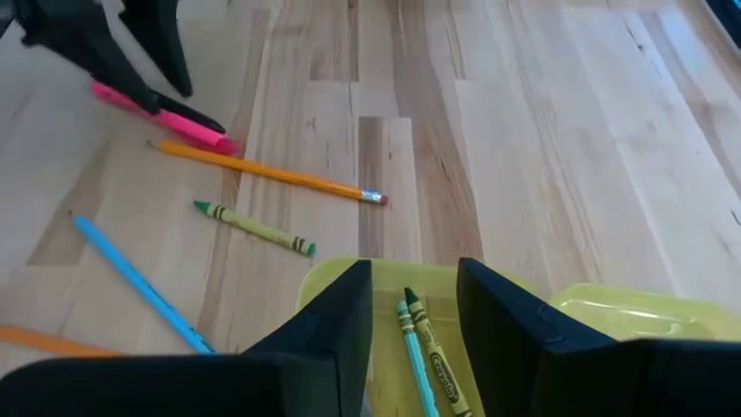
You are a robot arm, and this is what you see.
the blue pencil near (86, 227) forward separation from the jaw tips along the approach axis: 138 mm
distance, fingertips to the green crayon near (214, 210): 202 mm
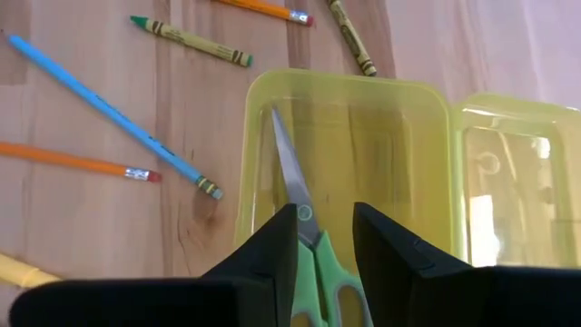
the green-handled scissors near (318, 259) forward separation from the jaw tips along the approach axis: 73 mm
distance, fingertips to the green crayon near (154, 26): 199 mm
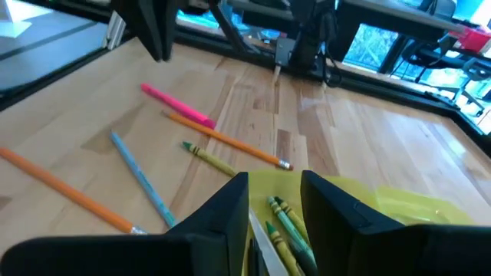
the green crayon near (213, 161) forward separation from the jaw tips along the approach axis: 169 mm
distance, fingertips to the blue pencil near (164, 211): 155 mm
